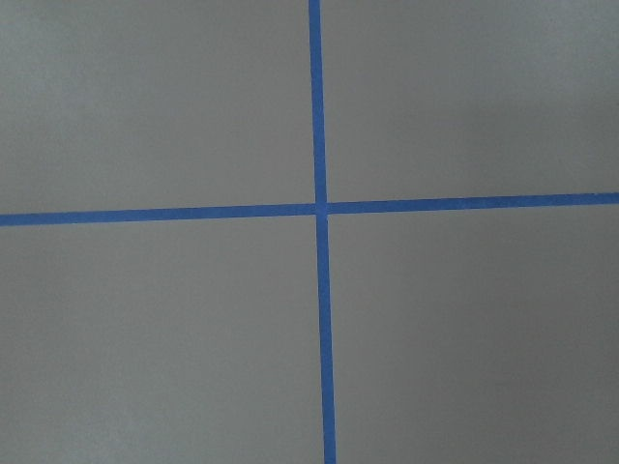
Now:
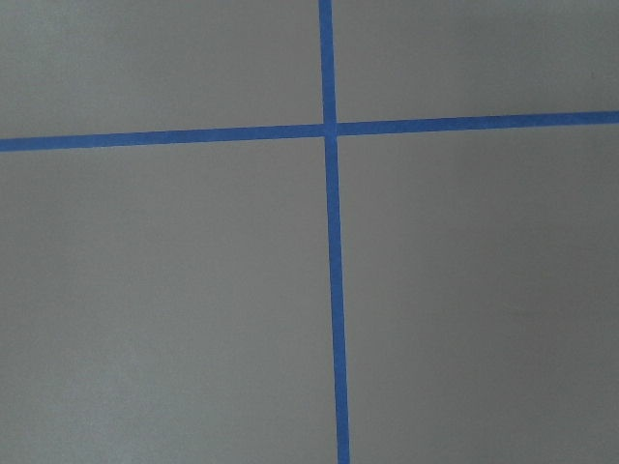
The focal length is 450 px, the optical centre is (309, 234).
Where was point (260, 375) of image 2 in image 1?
[253, 442]
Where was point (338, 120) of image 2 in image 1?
[329, 200]
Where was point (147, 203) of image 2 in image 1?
[149, 275]
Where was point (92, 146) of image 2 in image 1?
[100, 222]
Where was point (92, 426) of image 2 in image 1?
out of view
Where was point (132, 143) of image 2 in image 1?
[137, 219]
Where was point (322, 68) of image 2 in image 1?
[314, 153]
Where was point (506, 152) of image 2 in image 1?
[483, 230]
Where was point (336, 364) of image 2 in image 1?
[326, 432]
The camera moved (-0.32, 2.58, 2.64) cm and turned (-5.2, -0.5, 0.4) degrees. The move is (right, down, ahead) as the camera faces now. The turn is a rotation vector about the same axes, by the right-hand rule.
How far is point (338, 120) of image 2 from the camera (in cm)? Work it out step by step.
Match in image 1: (329, 200)
Lens distortion: small
With the camera's turn undone = (329, 200) rotated by (5.2, 0.5, -0.4) degrees = (333, 158)
Parallax in y = 158 − 120 = 38 px
Pixels from centre = 158 − 234 = -76 px
Depth = (focal length × move down − pixels from centre × move ahead) / parallax = (450 × 2.58 − (-76) × 2.64) / 38 = (1161 − (-200.64)) / 38 = 1361.64 / 38 = 35.8 cm
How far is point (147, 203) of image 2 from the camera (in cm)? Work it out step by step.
Match in image 1: (149, 275)
Lens distortion: small
With the camera's turn undone = (149, 275) rotated by (5.2, 0.5, -0.4) degrees = (154, 235)
Parallax in y = 235 − 203 = 32 px
Pixels from centre = 235 − 234 = 1 px
Depth = (focal length × move down − pixels from centre × move ahead) / parallax = (450 × 2.58 − 1 × 2.64) / 32 = (1161 − 2.64) / 32 = 1158.36 / 32 = 36.2 cm
